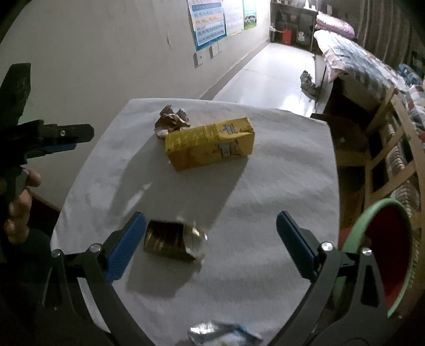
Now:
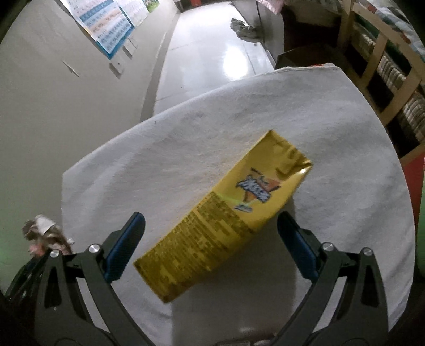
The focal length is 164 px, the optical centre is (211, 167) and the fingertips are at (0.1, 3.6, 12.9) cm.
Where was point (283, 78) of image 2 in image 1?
[282, 114]
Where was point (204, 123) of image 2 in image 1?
[228, 114]
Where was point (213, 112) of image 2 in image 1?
[235, 112]
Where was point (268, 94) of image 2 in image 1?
[267, 117]
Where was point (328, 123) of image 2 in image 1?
[288, 143]
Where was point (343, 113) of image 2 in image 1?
[304, 144]
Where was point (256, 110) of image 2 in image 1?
[255, 120]
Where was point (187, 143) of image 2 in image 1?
[215, 117]
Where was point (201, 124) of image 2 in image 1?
[227, 113]
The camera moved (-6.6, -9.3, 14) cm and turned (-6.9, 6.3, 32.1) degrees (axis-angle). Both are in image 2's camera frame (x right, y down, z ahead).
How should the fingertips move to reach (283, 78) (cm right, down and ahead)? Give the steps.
In image 1: (282, 114)
Lens distortion: too large to triangulate
Depth by eye ~ 17.0 cm
Right of the camera ~ 9.1 cm
Down from the camera ~ -11.1 cm
From the fingertips = (right, down, depth) - fingertips = (9.1, -11.1, 17.0) - (0.1, 3.6, 12.9) = (9.0, -14.7, 4.1) cm
Between the fingers? no
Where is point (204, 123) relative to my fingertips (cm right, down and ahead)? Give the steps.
In image 1: (228, 114)
Lens distortion: small
With the camera's turn undone = (228, 114) rotated by (6.9, -6.3, -32.1) degrees = (173, 96)
Disparity in x = 173 - 204 = -31 px
Pixels from centre = 173 - 211 = -38 px
Depth = (focal length * move right - pixels from centre * move ahead) / disparity = (164 * (-6.6) - (-38) * 14) / (-31) = (-1082.4 - (-532)) / (-31) = -550.4 / (-31) = 17.8 cm
Right of the camera = (x - centre x) * depth / focal length = (204 - 211) * 17.8 / 164 = -0.8 cm
Down from the camera = (y - centre y) * depth / focal length = (123 - 167) * 17.8 / 164 = -4.8 cm
From the fingertips = (right, down, depth) - fingertips = (-0.8, -4.8, 17.8) - (0.1, 3.6, 12.9) = (-0.9, -8.4, 4.9) cm
Between the fingers? no
